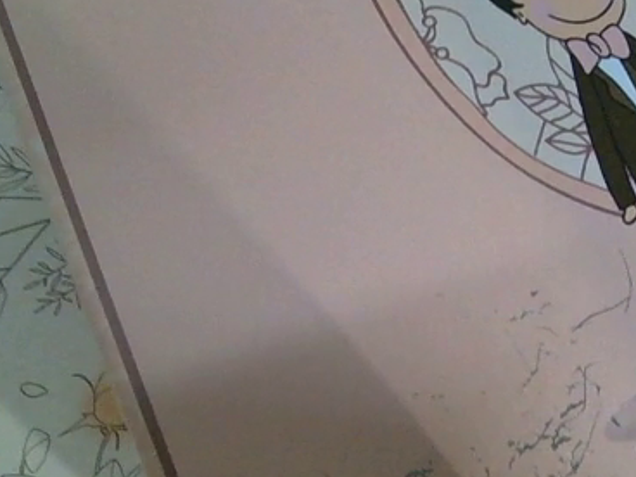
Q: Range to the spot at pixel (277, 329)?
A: 9.4 cm.
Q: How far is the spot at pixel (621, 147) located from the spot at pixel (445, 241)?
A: 3.9 cm.
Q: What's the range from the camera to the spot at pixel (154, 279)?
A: 9.3 cm.
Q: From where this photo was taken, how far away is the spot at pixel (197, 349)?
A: 9.0 cm.
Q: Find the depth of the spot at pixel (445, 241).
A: 10.4 cm.
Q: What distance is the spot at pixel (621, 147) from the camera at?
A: 11.7 cm.
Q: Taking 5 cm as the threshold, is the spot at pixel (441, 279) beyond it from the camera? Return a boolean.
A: True
